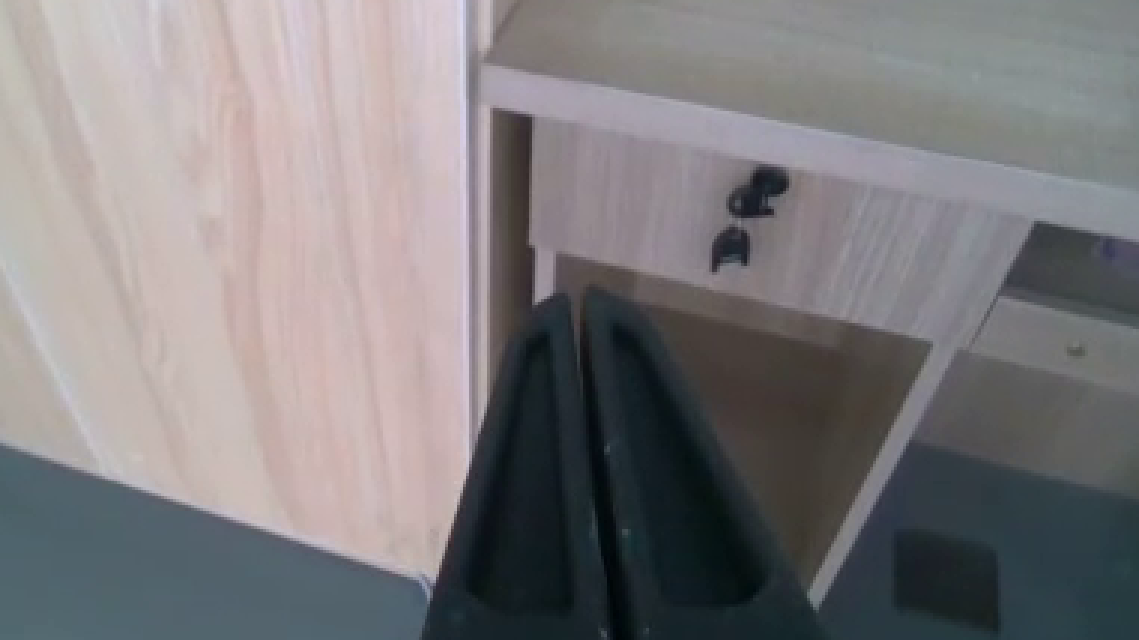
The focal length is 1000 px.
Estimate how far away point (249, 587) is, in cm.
105.2
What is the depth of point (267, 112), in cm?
63.8
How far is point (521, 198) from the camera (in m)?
0.687
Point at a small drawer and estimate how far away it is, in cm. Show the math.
Location: (874, 258)
Endpoints: (533, 185), (1001, 285)
Size in pixels = √((1001 − 533)² + (285 − 185)²) = 479 px
Physical size ≈ 28.2 cm
Distance from the camera = focal length × physical size ÷ size in pixels = 1000 × 28.2 ÷ 479 = 58.9 cm
